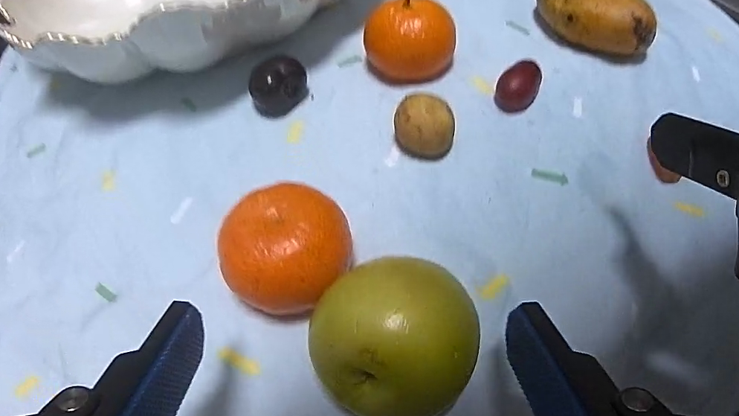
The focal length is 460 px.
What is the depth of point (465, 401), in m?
0.131
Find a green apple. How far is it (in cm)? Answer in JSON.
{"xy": [393, 329], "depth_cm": 10.7}
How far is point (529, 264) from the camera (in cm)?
15.8
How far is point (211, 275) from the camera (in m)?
0.169
